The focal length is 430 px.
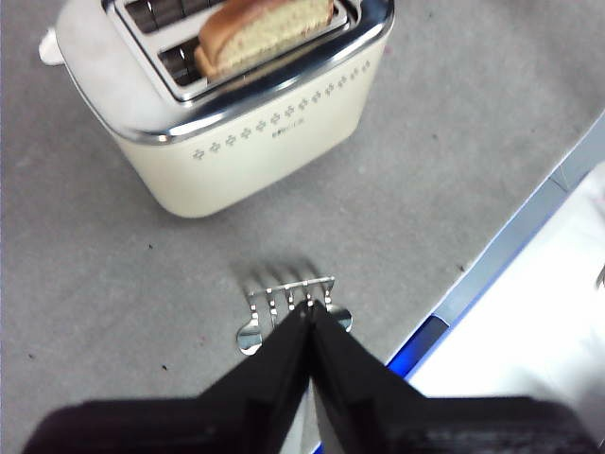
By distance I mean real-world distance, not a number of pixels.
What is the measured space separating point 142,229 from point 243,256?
0.110 m

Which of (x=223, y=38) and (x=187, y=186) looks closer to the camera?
(x=223, y=38)

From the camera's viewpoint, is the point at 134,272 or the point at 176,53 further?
the point at 134,272

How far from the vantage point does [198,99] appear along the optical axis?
0.972ft

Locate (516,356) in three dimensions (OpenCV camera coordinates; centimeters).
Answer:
(21.3, 13.3, 44.5)

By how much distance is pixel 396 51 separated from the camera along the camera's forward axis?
1.829 ft

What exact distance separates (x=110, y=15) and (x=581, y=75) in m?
0.571

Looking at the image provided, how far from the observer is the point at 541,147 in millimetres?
530

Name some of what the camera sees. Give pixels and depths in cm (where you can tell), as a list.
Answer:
- toaster (228, 105): 30.1 cm
- rack (291, 305)

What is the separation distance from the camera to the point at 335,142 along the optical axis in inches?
18.64

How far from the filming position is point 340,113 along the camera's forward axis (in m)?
0.414

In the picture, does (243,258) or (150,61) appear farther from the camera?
(243,258)

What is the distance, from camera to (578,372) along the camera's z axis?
444 mm

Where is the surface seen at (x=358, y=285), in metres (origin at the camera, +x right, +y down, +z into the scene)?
(0.052, 0.061, 0.455)

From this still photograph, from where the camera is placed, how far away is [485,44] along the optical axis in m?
0.574

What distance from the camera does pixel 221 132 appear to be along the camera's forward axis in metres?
0.314

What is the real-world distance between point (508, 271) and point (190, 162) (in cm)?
35.5

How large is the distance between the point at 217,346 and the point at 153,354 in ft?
0.200
